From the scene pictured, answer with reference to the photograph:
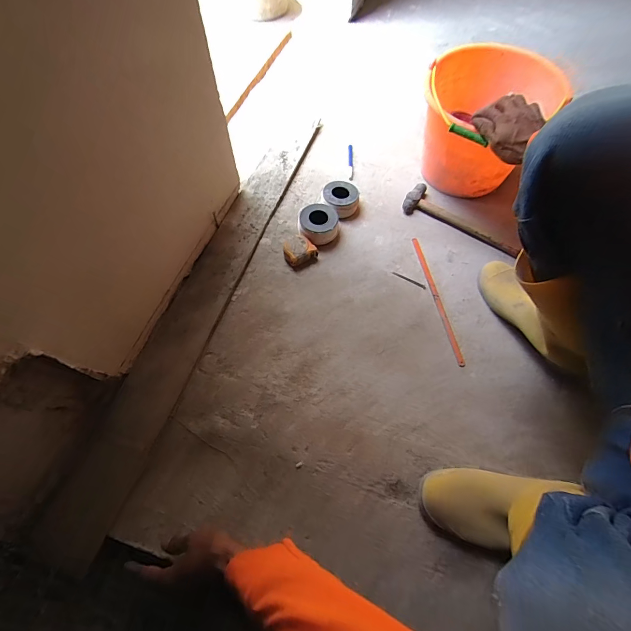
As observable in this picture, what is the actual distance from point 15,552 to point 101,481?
12.0 cm

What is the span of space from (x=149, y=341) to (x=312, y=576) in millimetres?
482

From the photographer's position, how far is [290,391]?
0.625 metres

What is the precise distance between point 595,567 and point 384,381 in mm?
457

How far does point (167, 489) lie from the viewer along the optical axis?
55.9cm

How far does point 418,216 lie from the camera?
815 mm

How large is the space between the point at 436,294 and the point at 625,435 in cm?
38.6

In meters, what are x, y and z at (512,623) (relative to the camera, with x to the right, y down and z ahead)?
(0.112, 0.176, 0.198)

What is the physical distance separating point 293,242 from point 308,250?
0.037 metres

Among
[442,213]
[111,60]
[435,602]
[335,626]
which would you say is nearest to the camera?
[335,626]

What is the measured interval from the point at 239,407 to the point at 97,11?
2.212ft

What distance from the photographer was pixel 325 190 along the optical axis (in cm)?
79.7

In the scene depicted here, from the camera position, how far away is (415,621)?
1.572 feet

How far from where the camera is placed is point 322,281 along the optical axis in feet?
2.420

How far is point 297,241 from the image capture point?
0.741m

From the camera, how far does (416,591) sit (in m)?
0.497

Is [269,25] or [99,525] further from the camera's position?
[269,25]

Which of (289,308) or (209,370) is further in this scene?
(289,308)

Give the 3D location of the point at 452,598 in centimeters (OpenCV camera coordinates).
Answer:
(19.4, 40.0, 49.1)

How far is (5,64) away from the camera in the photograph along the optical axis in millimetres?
585

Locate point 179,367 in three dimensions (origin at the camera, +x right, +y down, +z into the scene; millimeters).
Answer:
(-250, 96, 638)

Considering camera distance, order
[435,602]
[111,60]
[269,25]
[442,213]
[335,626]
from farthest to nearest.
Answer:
[269,25] → [442,213] → [111,60] → [435,602] → [335,626]

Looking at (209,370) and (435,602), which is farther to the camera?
(209,370)
